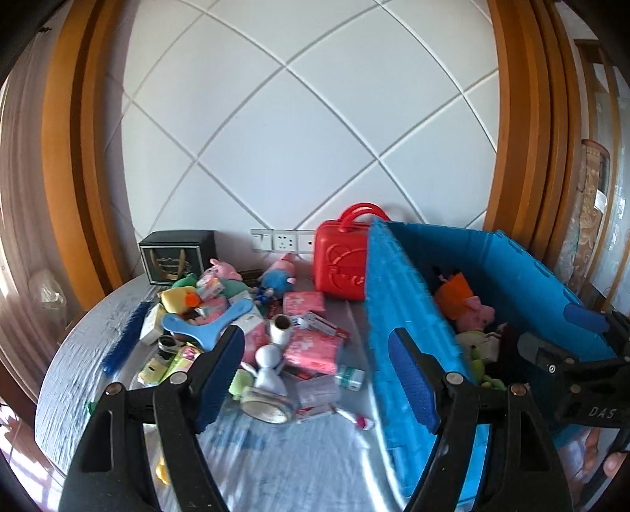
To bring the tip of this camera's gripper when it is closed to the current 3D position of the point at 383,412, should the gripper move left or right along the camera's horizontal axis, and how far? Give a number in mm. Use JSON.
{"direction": "right", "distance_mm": 138}

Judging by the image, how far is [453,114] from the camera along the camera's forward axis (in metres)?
0.608

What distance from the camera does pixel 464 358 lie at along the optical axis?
0.201 metres

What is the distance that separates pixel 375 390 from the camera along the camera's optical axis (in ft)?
1.579

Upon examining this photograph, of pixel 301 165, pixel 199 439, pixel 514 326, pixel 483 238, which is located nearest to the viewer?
pixel 199 439

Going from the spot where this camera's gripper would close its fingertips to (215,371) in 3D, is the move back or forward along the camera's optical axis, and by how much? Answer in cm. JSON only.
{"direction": "back", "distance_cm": 5.1}

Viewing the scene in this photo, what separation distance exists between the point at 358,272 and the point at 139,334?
2.263 ft

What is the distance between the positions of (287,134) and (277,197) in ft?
0.708

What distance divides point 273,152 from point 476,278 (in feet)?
2.472

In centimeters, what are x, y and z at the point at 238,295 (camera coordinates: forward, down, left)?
(67.8, 8.4, 22.7)

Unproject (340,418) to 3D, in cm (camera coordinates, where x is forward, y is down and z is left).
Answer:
(43.1, 31.7, -4.9)

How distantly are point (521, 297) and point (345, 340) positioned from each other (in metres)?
0.490

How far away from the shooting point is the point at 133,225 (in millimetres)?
803

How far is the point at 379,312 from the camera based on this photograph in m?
0.467

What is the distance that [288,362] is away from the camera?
507 millimetres

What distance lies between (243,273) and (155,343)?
0.384m

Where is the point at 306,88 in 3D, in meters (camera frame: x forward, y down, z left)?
(0.598, -0.549, 0.029)

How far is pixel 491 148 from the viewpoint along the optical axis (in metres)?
0.649

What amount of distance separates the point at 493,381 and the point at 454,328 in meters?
0.241

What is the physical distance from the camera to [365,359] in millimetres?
563

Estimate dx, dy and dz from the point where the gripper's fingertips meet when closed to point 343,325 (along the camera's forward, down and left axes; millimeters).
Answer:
(537, 131, -76)

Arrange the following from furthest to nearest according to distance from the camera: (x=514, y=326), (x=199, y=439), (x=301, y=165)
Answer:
(x=301, y=165), (x=514, y=326), (x=199, y=439)

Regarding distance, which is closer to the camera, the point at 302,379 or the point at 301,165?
the point at 302,379

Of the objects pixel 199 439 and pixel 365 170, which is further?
pixel 365 170

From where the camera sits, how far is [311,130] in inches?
26.33

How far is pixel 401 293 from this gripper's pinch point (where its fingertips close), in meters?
0.262

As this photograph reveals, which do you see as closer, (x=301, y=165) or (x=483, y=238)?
(x=483, y=238)
